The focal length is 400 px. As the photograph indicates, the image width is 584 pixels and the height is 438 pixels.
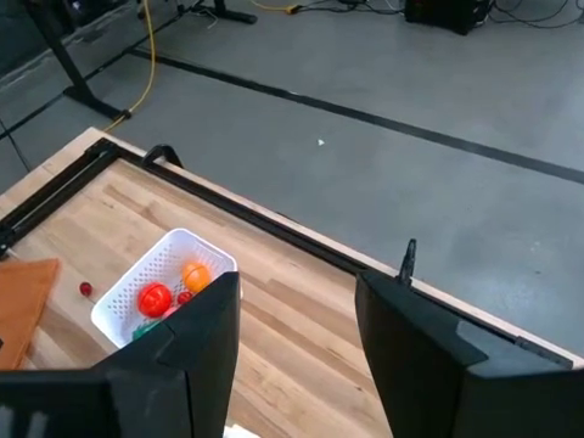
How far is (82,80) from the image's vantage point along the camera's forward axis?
272.5 centimetres

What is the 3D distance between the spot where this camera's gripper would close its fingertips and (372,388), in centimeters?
47.9

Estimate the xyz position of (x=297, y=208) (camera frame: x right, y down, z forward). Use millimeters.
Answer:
(23, -49, 1906)

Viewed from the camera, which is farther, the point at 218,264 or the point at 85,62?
the point at 85,62

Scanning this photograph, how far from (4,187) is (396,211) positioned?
230.2 cm

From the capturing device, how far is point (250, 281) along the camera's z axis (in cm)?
65.5

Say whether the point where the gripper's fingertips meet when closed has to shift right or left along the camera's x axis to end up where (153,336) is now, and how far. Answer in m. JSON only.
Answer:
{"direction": "left", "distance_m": 0.027}

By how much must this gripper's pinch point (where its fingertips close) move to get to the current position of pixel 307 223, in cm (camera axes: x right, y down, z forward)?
(6.4, 0.1, 173.6)

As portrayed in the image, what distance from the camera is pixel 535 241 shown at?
1648 mm

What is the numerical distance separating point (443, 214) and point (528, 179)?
439 millimetres

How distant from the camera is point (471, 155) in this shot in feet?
6.531

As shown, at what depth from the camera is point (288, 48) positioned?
9.441 feet

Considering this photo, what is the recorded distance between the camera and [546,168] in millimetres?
1879

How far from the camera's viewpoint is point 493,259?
1618 mm

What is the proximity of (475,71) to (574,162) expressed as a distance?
842 millimetres

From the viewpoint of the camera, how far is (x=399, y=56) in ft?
8.574

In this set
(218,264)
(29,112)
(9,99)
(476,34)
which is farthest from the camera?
(9,99)

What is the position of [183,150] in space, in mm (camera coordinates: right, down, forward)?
(-648, -407, 2302)

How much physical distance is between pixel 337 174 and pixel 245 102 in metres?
0.890

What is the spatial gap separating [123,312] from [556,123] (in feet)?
7.342

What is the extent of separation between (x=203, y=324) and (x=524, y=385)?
5.0cm

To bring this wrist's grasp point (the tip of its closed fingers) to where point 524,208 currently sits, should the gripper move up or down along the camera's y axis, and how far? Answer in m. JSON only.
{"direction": "up", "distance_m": 0.063}

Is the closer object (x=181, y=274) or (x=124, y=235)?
(x=181, y=274)

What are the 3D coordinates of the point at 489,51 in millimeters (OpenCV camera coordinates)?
(1216, -1035, 2515)

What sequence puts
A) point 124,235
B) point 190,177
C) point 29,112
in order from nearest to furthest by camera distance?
point 124,235 < point 190,177 < point 29,112

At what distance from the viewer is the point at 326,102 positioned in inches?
94.38
